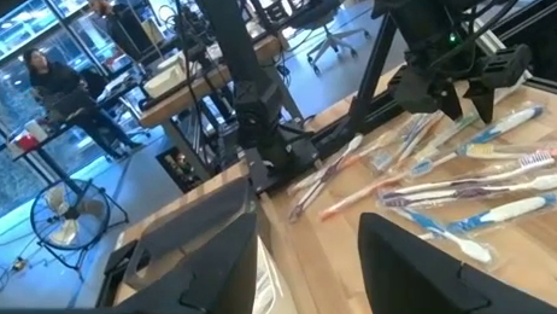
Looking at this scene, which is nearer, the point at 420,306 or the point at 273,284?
the point at 420,306

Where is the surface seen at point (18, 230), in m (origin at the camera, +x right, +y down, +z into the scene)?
(-2.681, 0.752, 3.986)

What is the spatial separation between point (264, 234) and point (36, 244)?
384.1 cm

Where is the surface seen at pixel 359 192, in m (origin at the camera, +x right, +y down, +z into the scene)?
(0.113, 0.049, 0.541)

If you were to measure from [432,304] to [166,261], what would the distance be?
625 mm

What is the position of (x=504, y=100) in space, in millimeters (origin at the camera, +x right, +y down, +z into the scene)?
(320, -79, 549)

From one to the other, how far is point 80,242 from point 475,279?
3.38m

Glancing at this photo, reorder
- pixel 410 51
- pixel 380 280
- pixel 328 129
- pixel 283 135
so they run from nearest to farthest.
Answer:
pixel 380 280
pixel 410 51
pixel 283 135
pixel 328 129

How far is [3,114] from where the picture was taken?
4094mm

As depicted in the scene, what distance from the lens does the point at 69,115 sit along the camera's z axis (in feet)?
12.55

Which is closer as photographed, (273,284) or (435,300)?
(435,300)

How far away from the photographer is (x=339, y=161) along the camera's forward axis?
0.63 m

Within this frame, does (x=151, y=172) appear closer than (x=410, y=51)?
No

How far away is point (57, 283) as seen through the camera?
2.86m

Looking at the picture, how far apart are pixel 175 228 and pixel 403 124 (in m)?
0.42

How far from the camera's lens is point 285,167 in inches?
26.46

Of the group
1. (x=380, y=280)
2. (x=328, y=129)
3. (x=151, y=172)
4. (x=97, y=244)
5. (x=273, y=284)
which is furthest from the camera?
(x=151, y=172)

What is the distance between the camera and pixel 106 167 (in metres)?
4.26

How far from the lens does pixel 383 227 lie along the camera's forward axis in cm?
9.5

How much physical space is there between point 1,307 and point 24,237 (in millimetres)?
917

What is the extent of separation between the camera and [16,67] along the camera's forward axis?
3.99 m

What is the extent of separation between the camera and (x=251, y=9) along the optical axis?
215.4cm

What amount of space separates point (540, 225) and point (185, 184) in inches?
91.95
